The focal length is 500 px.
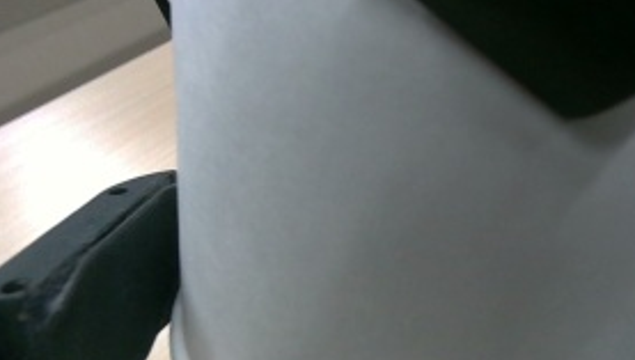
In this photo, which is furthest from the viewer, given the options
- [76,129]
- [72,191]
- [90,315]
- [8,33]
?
[8,33]

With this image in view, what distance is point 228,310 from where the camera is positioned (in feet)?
0.219

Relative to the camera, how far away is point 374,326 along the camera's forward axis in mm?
56

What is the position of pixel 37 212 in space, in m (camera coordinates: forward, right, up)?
(0.315, -0.162, -0.018)

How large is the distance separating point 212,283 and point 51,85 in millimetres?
1629

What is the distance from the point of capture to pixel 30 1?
54.54 inches

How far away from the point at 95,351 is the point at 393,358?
0.130ft

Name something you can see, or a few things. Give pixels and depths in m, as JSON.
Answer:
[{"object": "cup", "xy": [416, 193], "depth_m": 0.049}]

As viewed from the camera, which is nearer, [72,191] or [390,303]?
[390,303]

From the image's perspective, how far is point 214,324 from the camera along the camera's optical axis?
0.230ft

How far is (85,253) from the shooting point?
70mm

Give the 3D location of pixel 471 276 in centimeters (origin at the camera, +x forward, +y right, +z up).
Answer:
(5.1, 1.6, -1.0)

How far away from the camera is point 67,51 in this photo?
1478 mm

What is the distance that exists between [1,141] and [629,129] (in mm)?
477

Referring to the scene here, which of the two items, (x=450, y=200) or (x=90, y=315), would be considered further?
(x=90, y=315)

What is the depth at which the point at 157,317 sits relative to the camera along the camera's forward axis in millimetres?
84

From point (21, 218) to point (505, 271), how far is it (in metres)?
0.327

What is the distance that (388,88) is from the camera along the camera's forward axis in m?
0.051
